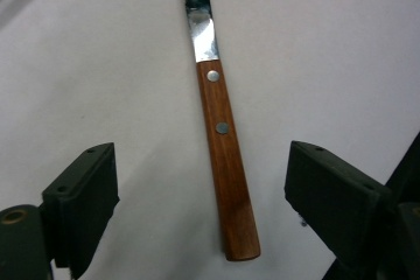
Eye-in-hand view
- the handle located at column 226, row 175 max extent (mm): 97
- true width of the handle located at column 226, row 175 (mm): 14
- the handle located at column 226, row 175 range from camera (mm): 118
